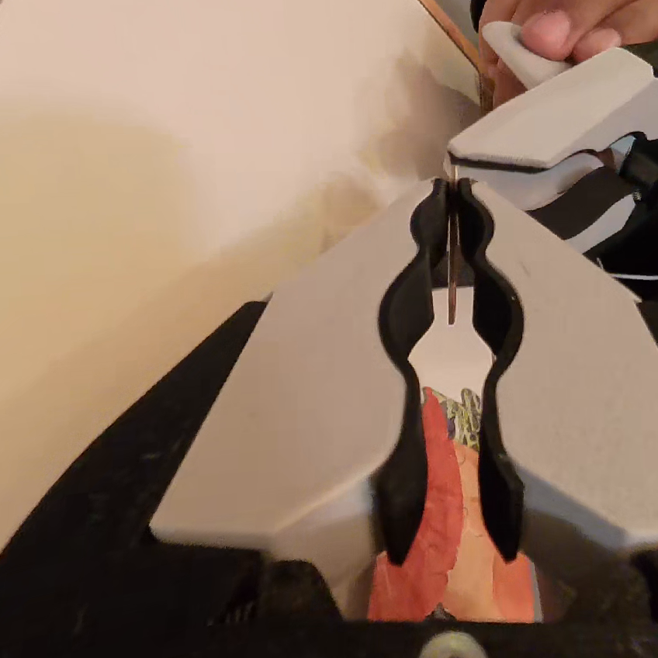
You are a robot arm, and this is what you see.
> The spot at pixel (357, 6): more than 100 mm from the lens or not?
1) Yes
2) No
1
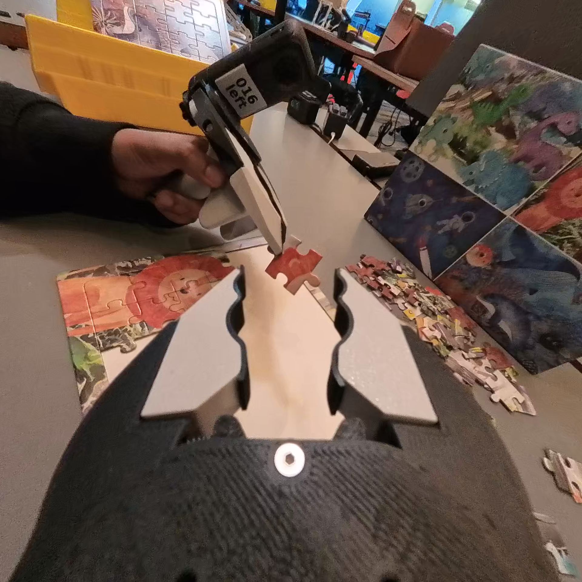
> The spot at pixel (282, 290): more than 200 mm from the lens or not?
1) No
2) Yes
2
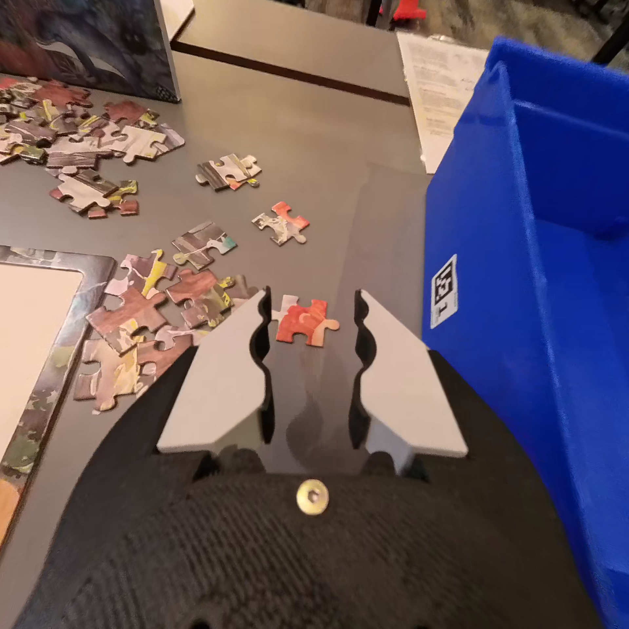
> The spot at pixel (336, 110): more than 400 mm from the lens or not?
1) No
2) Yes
1
